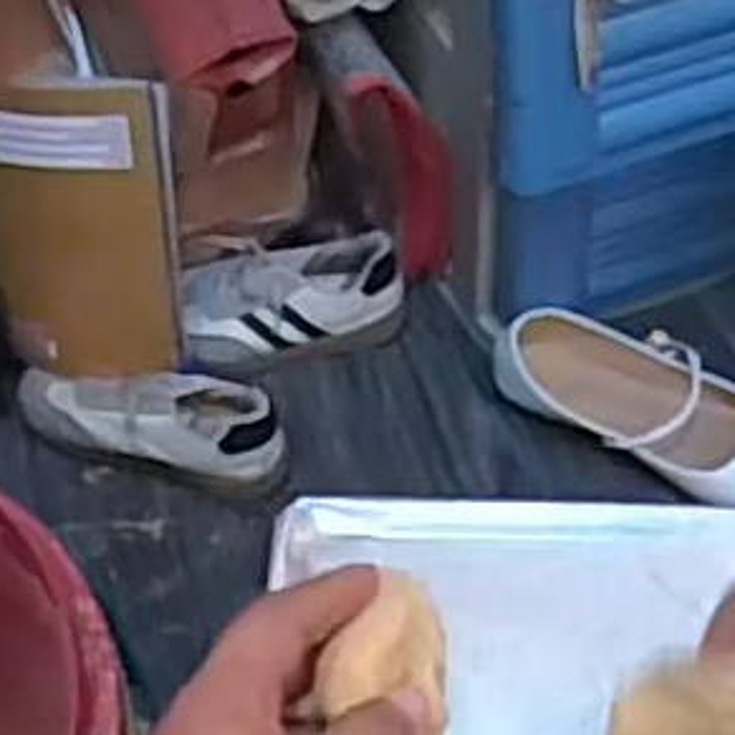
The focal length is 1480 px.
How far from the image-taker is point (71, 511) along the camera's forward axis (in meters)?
1.00

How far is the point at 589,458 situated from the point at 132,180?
1.165ft

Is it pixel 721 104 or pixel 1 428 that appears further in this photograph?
pixel 1 428

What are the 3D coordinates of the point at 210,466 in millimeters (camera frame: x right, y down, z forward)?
(-105, 66, 994)

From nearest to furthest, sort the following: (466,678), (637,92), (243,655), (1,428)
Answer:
(243,655) → (466,678) → (637,92) → (1,428)

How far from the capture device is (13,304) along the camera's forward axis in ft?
3.37

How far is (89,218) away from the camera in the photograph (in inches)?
38.34

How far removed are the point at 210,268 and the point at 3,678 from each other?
0.38m

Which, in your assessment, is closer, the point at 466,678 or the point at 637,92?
the point at 466,678

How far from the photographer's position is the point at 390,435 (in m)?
1.04

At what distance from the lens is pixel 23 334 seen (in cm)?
103.6

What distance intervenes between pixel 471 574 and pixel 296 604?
100mm

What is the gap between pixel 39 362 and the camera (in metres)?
1.03

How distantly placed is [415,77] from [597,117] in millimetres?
176

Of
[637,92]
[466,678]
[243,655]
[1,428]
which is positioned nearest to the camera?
[243,655]

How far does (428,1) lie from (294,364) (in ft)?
0.91

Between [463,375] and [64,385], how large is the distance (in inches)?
11.07

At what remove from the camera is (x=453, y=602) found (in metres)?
0.51

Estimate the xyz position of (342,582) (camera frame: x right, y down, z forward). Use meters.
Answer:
(-0.008, 0.066, 0.451)

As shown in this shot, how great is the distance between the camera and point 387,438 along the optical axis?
3.393ft

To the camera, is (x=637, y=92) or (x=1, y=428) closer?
(x=637, y=92)

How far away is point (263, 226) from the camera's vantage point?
1.07m

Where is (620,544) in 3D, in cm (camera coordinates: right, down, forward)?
(9.1, 6.3, 52.8)
